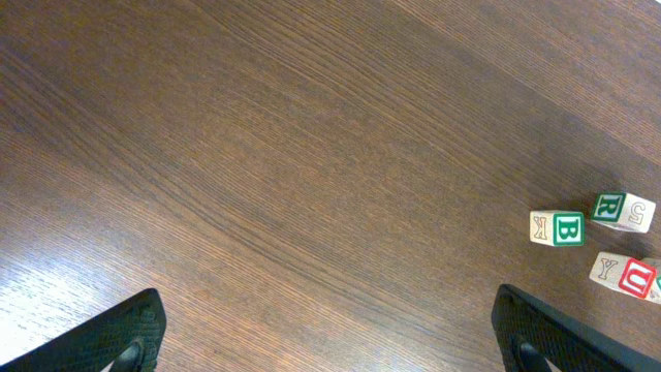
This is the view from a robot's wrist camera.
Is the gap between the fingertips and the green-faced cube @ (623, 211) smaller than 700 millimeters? Yes.
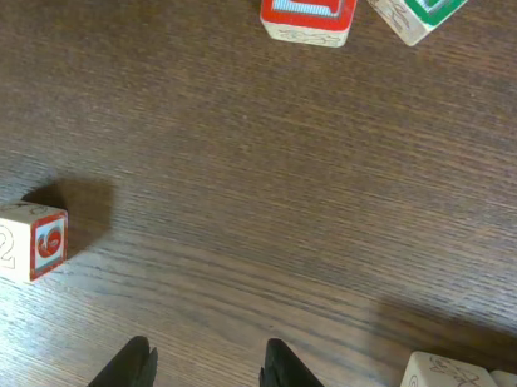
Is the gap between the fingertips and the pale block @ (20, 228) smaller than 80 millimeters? No.
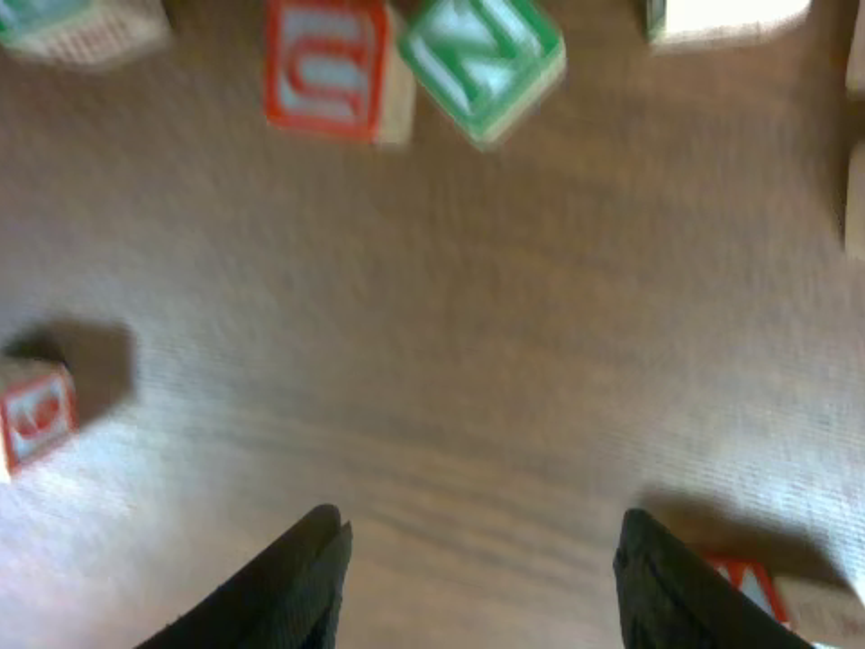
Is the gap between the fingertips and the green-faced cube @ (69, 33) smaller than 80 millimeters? No.
